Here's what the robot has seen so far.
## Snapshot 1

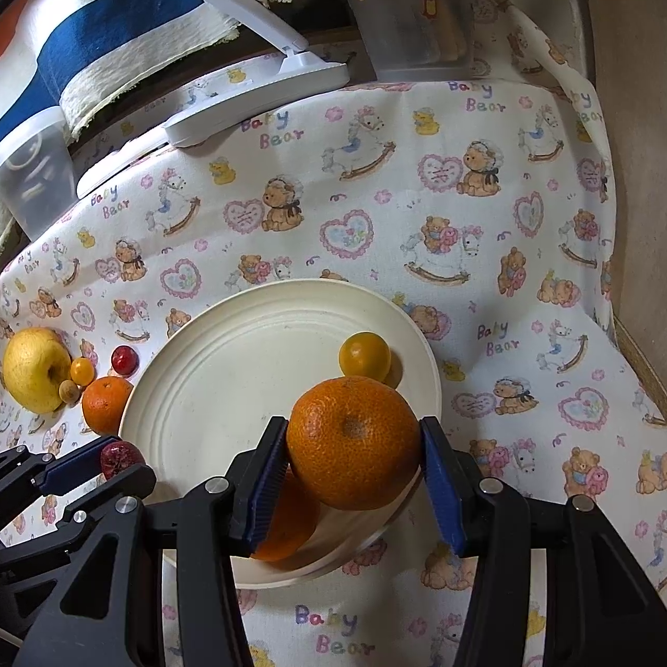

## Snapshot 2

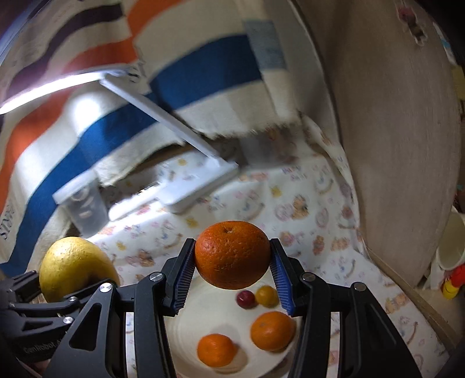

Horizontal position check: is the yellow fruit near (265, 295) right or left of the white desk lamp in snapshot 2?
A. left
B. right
B.
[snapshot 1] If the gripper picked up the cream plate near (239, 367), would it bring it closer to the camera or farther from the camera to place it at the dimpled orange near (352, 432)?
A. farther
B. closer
B.
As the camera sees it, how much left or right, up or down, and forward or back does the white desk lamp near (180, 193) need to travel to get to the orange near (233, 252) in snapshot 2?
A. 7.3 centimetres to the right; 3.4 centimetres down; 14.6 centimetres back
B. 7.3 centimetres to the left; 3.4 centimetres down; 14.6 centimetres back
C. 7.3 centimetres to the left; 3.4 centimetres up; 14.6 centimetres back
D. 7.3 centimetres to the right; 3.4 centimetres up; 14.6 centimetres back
A.
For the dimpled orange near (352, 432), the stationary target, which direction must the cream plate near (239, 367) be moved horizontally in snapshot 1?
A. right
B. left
A.
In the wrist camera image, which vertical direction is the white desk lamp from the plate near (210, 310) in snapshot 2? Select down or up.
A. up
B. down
A.
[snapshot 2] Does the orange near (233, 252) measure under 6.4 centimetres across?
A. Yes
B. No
A.
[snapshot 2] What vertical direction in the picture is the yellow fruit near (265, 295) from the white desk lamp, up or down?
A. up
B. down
B.
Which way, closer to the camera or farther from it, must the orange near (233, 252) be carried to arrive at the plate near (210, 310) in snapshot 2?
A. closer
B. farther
B.
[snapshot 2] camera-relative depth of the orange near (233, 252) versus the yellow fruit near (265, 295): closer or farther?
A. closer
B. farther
A.
